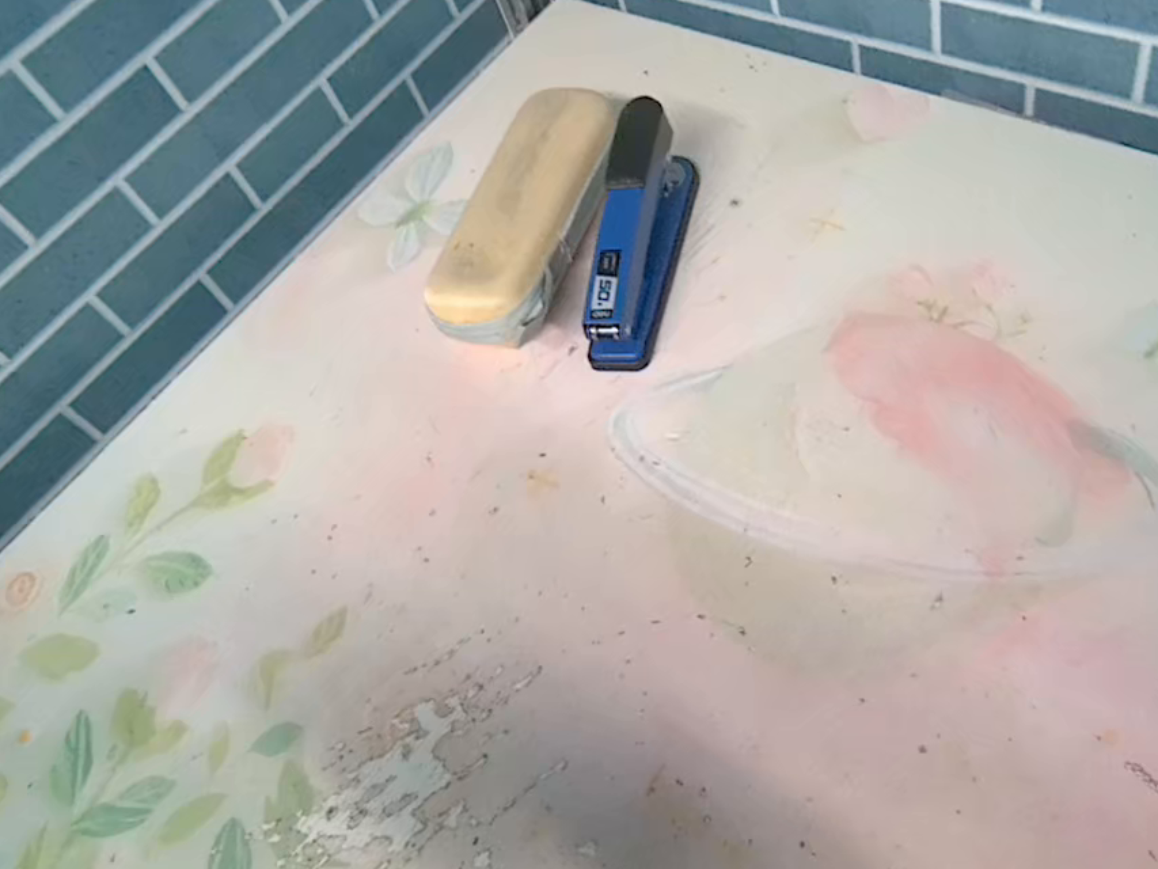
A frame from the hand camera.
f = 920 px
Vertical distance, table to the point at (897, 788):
0 centimeters
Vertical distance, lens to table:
39 centimeters
